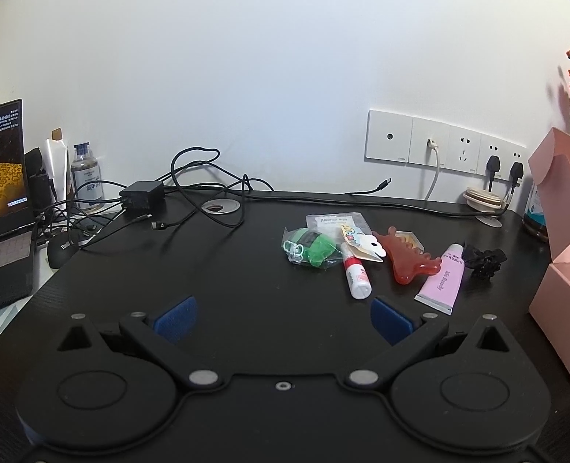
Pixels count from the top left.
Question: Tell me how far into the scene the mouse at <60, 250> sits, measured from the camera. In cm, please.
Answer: I'd say 28 centimeters.

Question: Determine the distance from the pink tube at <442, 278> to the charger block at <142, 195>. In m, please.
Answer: Roughly 0.41 meters.

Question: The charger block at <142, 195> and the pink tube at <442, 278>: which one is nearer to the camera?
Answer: It looks like the pink tube is nearer.

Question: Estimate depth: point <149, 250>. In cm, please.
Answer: Close to 29 centimeters.

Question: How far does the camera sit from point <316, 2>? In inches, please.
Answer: 14 inches from the camera.

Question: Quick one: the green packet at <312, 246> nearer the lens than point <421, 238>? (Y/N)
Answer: Y.

